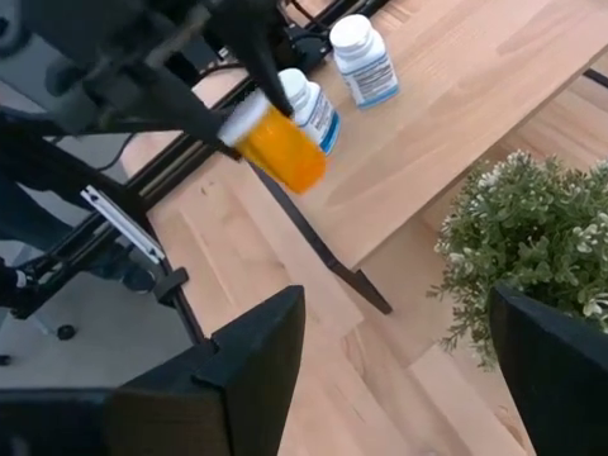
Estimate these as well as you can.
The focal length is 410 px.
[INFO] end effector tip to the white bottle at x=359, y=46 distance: 33 centimetres.
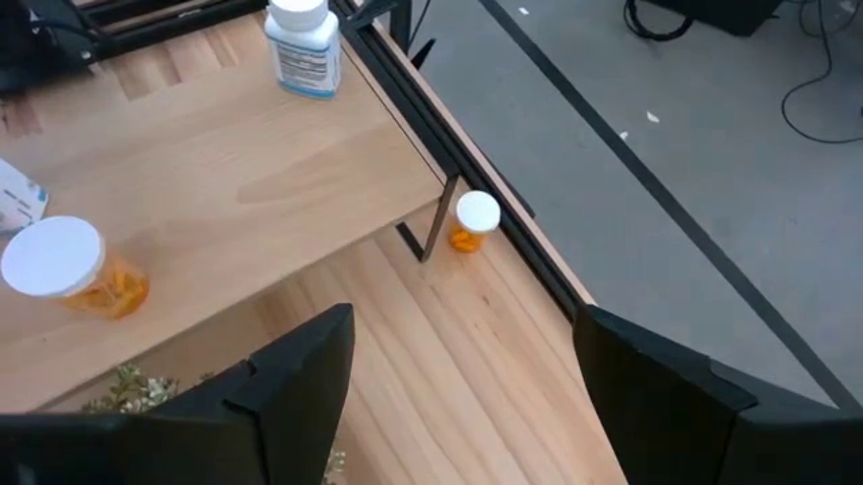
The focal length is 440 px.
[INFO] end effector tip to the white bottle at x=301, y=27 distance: 30 centimetres.
